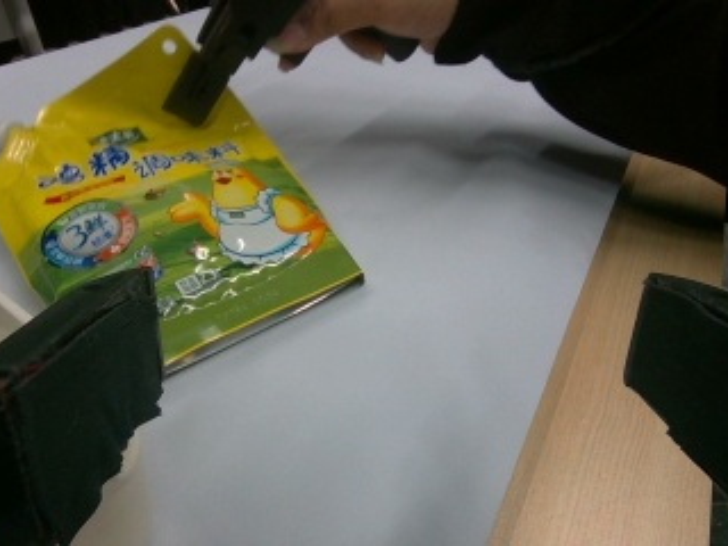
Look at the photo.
distance camera the spot at pixel (5, 133)
Measure in centimeters.
27.3 centimetres
distance camera the spot at pixel (265, 312)
Measure in centimeters.
21.1 centimetres
distance camera the spot at pixel (494, 26)
Measure in centimeters.
26.2 centimetres
distance camera the spot at pixel (374, 365)
Measure in centimeters.
21.1 centimetres
distance camera the spot at pixel (615, 376)
Measure in centimeters.
24.1 centimetres
distance camera the spot at pixel (619, 251)
Measure in centimeters.
32.0 centimetres
